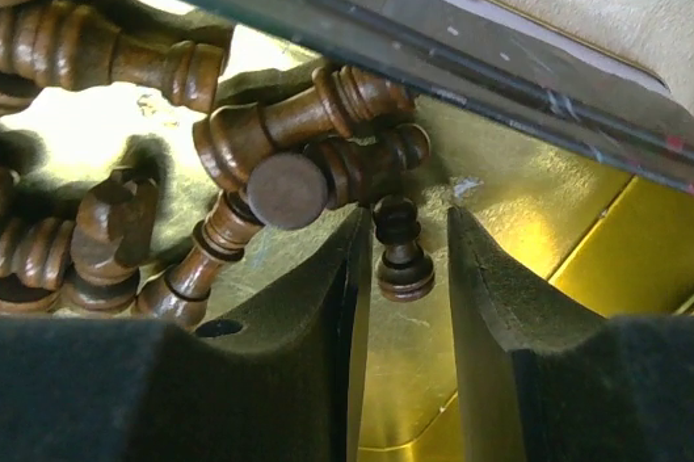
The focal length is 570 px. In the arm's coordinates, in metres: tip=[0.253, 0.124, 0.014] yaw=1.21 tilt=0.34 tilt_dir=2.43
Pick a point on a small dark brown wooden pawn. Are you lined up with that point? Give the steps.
Small dark brown wooden pawn: at (403, 259)
Spot straight below the gripper: (410, 218)
Gap right in the image ≈ -0.002 m
Gap up in the image ≈ -0.006 m
Image right, in the arm's axes = (cos(yaw), sin(yaw)) = (cos(1.21), sin(1.21)) = (0.353, 0.936)
Image up, in the arm's axes = (-sin(yaw), cos(yaw)) = (-0.936, 0.353)
Move = gap right × image right + gap up × image up = -0.002 × (0.353, 0.936) + (-0.006) × (-0.936, 0.353) = (0.005, -0.004) m
Target = tip + move = (0.253, 0.124) + (0.005, -0.004) = (0.258, 0.120) m
Length of the move = √(0.005² + (-0.004)²) = 0.006 m
Lined up (within 0.02 m)? 0.006 < 0.02, so yes
